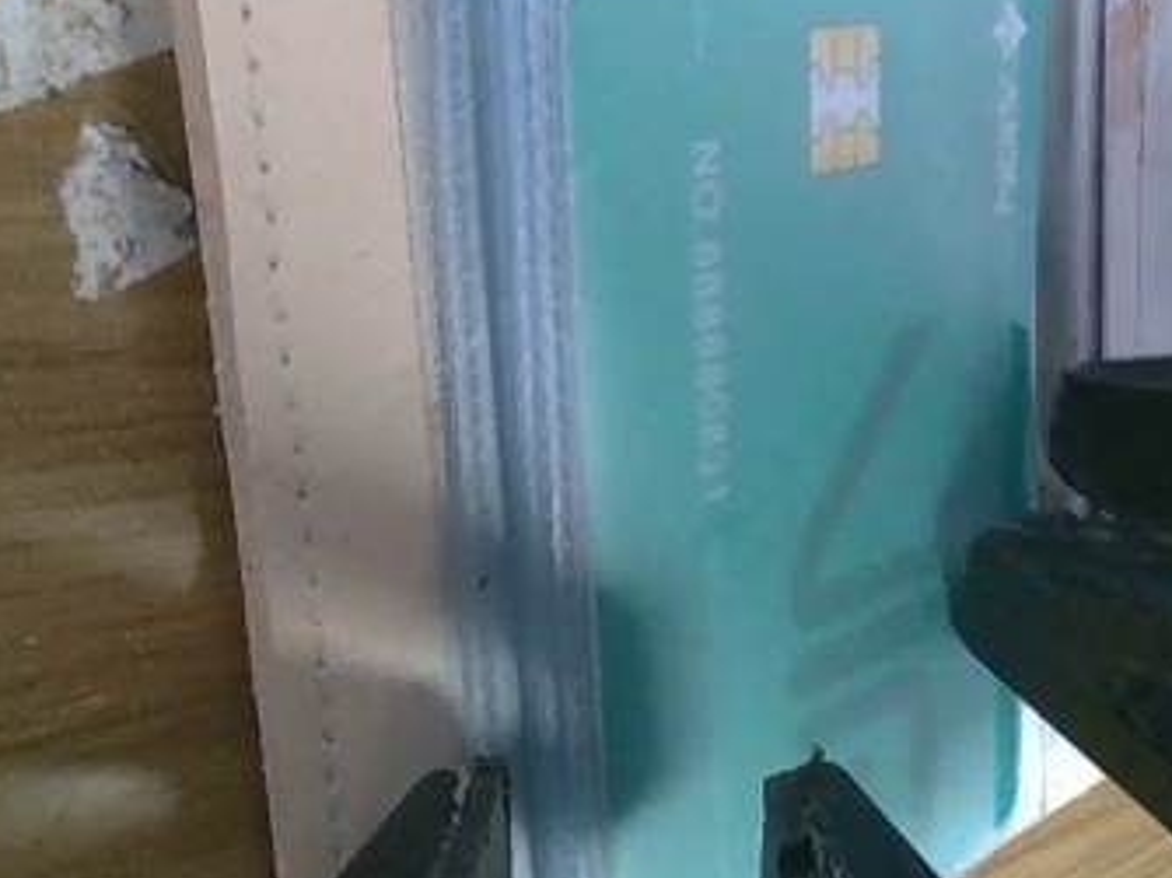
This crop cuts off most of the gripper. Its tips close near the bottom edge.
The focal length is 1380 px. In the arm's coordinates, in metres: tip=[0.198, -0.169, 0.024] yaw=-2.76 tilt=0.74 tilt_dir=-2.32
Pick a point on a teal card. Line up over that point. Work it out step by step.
Teal card: pixel (806, 152)
Going straight down, the gripper lands at: (580, 820)
Error right in the picture: about 0.019 m
Error up in the picture: about 0.047 m
Picture right, in the arm's axes = (cos(yaw), sin(yaw)) = (cos(-2.76), sin(-2.76)) = (-0.928, -0.372)
Picture up, in the arm's axes = (-sin(yaw), cos(yaw)) = (0.372, -0.928)
Move = error right * picture right + error up * picture up = 0.019 * (-0.928, -0.372) + 0.047 * (0.372, -0.928) = (0.000, -0.051) m
New position = tip + move = (0.198, -0.169) + (0.000, -0.051) = (0.198, -0.220) m
Distance to move = sqrt(0.000^2 + (-0.051)^2) = 0.051 m
Lined up already (within 0.02 m)? 0.051 >= 0.02, so no
